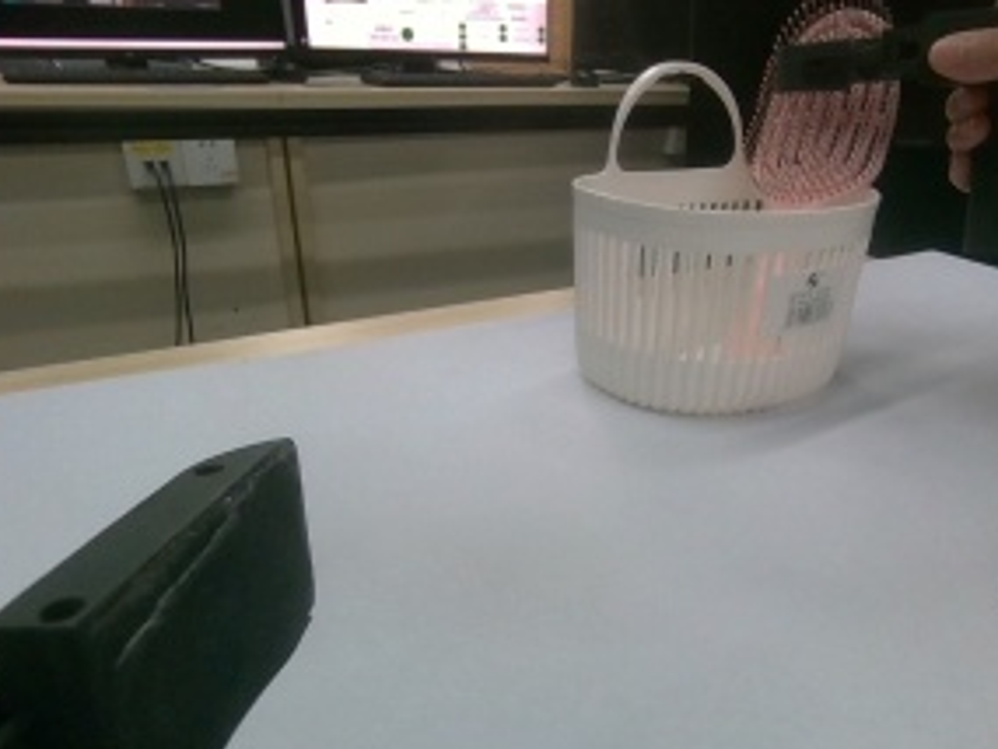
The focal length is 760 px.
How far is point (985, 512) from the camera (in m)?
0.304
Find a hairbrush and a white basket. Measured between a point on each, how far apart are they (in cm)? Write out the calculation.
Hairbrush: at (821, 68), depth ≈ 35.3 cm
White basket: at (719, 278), depth ≈ 33.4 cm
Gap across the image ≈ 11.4 cm
Depth gap = 35.3 - 33.4 = 1.9 cm
Total distance = √(gap across the image² + depth gap²) = √(11.4² + 1.9²) = 11.6 cm
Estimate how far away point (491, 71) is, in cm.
177.5
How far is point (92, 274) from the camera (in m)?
1.262
